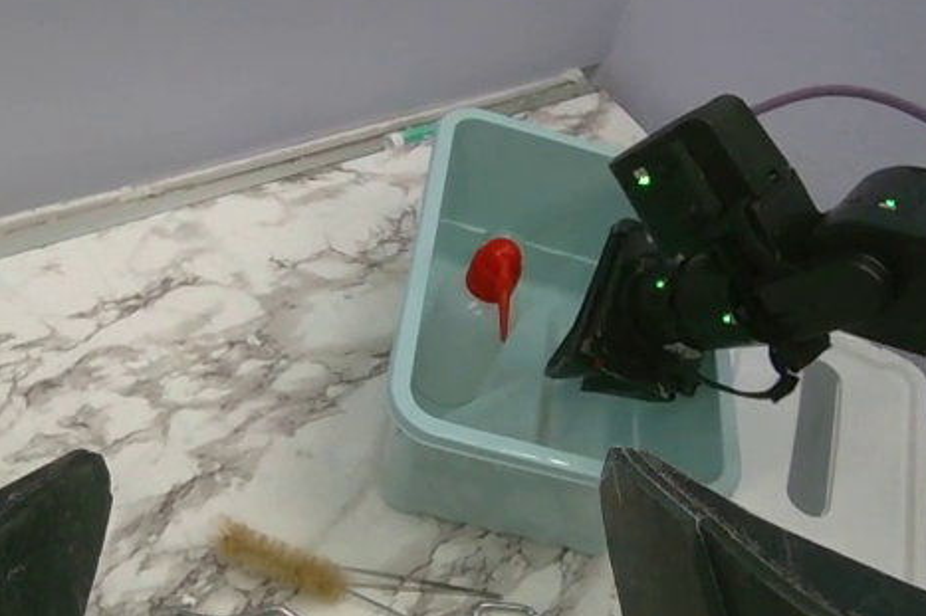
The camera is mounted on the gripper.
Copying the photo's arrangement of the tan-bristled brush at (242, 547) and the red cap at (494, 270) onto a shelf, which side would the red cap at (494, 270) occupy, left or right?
Right

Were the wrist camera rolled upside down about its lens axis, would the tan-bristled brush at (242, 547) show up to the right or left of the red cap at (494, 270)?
Right

